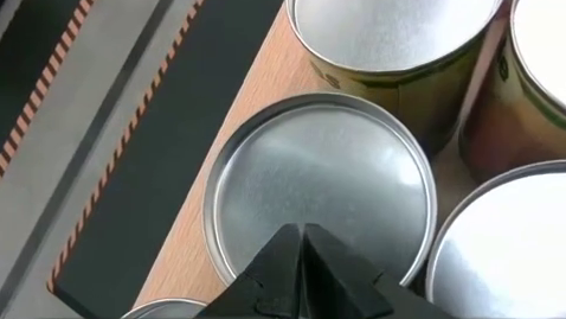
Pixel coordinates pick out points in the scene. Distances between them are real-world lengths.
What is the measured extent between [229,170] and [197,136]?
50.55 inches

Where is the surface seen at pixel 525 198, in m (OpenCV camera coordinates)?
(0.059, 0.010, 0.095)

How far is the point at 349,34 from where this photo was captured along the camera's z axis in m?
0.12

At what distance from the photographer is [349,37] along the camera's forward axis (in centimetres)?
11.6

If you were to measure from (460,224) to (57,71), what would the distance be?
1.95m

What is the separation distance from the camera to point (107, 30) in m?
1.67

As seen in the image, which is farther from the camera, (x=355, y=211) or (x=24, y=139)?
(x=24, y=139)

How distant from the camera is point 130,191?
4.517 ft

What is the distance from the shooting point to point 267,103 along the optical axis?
0.23 metres

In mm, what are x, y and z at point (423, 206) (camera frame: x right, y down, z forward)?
(35, 12, 97)

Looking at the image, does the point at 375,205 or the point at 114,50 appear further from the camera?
the point at 114,50

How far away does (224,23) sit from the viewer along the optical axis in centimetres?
147.4

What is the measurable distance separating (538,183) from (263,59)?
0.18m

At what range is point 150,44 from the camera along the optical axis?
1.57 metres

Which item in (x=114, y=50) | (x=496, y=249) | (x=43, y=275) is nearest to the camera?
(x=496, y=249)

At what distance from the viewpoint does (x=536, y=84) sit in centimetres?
10.1

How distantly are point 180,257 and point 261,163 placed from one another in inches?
5.07

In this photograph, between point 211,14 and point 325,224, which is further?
point 211,14

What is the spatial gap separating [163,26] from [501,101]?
165.1 cm

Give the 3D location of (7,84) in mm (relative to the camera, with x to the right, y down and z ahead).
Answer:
(-1298, -352, 1749)

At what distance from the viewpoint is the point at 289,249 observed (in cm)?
8.5

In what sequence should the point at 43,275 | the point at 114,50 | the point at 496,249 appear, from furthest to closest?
the point at 114,50
the point at 43,275
the point at 496,249

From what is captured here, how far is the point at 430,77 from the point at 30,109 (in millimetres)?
1951
